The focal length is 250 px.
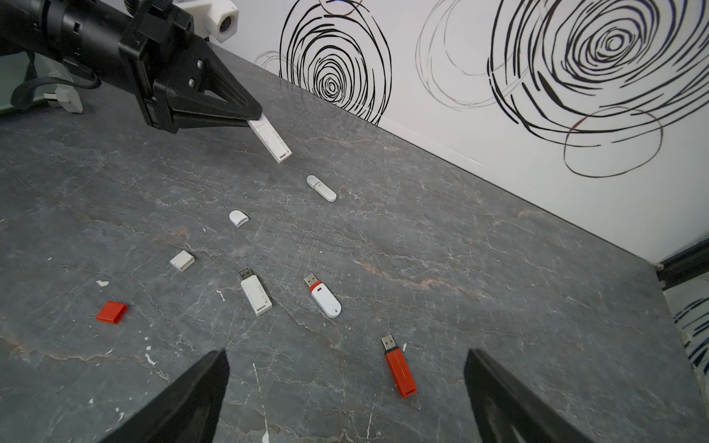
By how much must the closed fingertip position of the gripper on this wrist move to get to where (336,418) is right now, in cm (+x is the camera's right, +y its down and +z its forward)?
(-1.0, 11.4, 12.6)

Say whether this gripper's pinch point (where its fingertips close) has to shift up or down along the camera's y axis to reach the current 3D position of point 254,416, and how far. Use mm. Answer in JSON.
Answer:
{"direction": "down", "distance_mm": 106}

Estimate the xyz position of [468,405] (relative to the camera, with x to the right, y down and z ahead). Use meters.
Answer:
(0.121, 0.172, 0.246)

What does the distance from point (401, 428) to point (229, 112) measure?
1.047 ft

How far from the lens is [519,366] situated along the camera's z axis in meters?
0.280

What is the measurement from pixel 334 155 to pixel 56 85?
434mm

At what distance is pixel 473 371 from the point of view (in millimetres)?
91

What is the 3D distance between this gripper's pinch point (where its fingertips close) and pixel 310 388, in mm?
170

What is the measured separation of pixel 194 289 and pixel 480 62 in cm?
56.8

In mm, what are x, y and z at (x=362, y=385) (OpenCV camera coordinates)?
(15, 149, 241)

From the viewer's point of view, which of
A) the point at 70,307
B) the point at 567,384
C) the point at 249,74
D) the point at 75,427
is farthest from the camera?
the point at 249,74

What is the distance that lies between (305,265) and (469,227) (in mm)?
278

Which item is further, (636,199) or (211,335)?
(636,199)

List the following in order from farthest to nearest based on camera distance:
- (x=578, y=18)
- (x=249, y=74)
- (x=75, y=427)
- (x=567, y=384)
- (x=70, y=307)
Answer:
(x=249, y=74), (x=578, y=18), (x=567, y=384), (x=70, y=307), (x=75, y=427)

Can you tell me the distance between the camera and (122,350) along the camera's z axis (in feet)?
0.731

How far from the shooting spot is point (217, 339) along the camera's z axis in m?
0.242

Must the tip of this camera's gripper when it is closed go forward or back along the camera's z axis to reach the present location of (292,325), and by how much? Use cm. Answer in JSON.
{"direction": "forward", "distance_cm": 16.9}

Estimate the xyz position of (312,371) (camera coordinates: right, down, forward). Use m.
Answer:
(-0.033, 0.137, 0.240)

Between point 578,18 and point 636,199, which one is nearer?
point 578,18

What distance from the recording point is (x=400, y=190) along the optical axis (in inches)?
17.30

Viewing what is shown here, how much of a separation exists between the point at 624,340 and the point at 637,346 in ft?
0.051

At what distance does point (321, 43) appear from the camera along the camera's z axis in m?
0.583

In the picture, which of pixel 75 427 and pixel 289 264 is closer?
pixel 75 427

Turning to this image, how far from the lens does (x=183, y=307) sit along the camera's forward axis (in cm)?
25.4

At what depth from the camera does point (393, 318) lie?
0.948 ft

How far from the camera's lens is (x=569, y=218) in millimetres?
505

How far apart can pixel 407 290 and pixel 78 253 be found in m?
0.375
